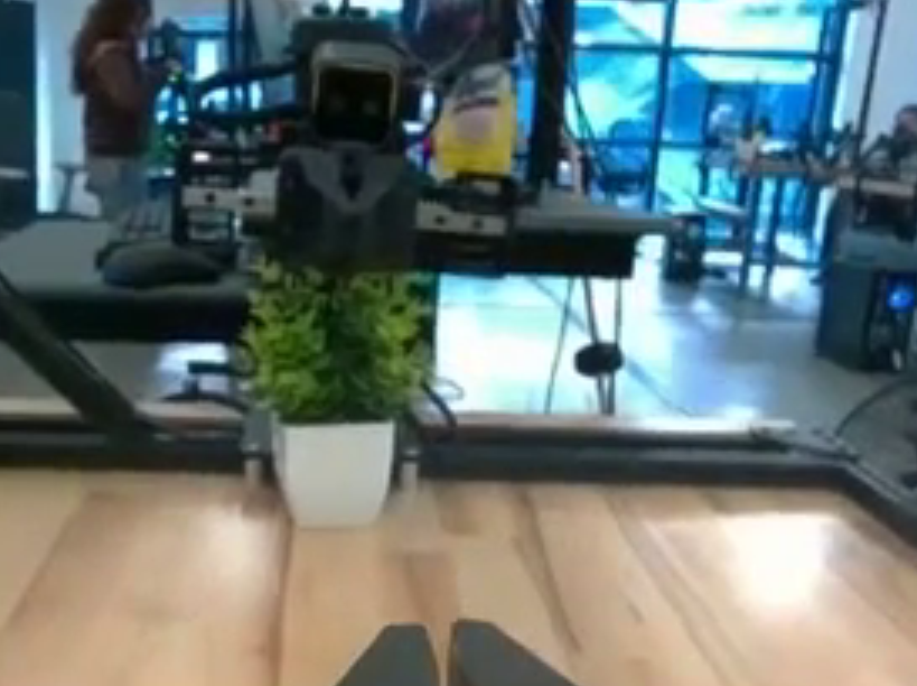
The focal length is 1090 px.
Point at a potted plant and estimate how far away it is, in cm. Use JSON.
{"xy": [337, 324], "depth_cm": 65.8}
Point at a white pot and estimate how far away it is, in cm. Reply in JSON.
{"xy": [330, 459], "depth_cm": 68.0}
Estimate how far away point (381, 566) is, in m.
0.642
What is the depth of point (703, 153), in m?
4.909
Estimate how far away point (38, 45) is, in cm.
467.7
